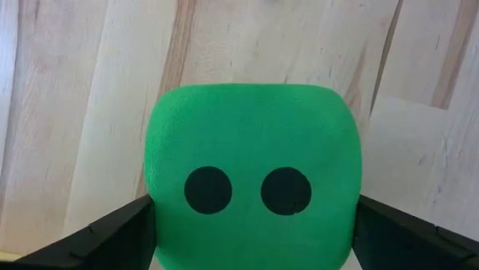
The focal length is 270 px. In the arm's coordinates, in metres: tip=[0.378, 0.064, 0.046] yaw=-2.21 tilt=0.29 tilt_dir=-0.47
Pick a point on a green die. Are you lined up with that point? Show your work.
Green die: pixel (253, 157)
Where the gripper would land: (254, 201)
Error right in the picture ≈ -0.001 m
Error up in the picture ≈ 0.019 m
Picture right, in the arm's axes = (cos(yaw), sin(yaw)) = (cos(-2.21), sin(-2.21)) = (-0.597, -0.803)
Picture up, in the arm's axes = (-sin(yaw), cos(yaw)) = (0.803, -0.597)
Move = error right × picture right + error up × picture up = -0.001 × (-0.597, -0.803) + 0.019 × (0.803, -0.597) = (0.016, -0.011) m
Goal = tip + move = (0.378, 0.064) + (0.016, -0.011) = (0.394, 0.053) m
Distance to move = √(0.016² + (-0.011)²) = 0.019 m
Lined up (within 0.02 m)? 0.019 < 0.02, so yes
